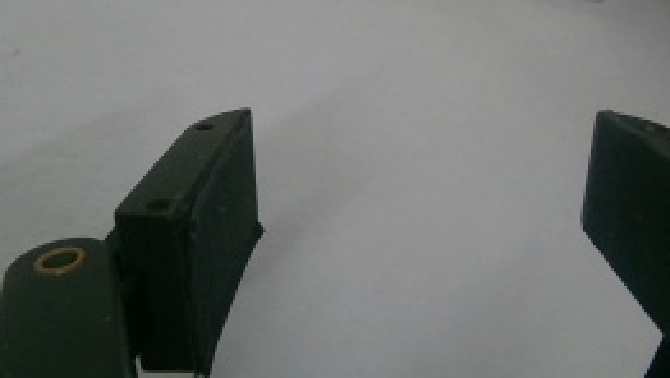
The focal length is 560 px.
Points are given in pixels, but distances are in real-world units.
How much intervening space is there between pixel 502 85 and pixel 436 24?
1.32 inches

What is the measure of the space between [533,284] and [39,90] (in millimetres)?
150

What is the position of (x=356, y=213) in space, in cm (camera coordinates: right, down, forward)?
(0.6, 0.7, 16.0)

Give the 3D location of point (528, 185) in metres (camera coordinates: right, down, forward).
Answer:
(0.067, -0.001, 0.188)

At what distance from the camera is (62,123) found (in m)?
0.139

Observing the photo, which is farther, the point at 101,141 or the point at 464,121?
the point at 464,121

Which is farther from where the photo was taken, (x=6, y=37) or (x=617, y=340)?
(x=617, y=340)

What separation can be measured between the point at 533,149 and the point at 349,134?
72 mm

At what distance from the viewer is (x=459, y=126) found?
0.610ft

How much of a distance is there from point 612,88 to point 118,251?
216mm

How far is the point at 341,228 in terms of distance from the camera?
0.157 m

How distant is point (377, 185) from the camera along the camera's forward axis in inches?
6.53

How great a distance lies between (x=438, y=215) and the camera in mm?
170

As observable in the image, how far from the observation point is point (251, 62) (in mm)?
165

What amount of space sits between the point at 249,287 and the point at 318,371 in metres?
0.027

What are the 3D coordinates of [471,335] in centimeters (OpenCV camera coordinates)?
(3.9, 4.2, 16.0)

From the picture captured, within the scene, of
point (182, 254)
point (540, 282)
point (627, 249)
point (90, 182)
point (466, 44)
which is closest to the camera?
point (182, 254)

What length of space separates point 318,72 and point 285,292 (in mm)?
69

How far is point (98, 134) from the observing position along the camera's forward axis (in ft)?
0.463

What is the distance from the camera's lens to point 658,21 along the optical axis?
25.9 cm

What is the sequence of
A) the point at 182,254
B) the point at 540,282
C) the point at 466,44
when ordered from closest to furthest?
1. the point at 182,254
2. the point at 540,282
3. the point at 466,44

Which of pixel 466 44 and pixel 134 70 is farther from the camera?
pixel 466 44

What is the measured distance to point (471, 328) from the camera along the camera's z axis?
16.0 cm
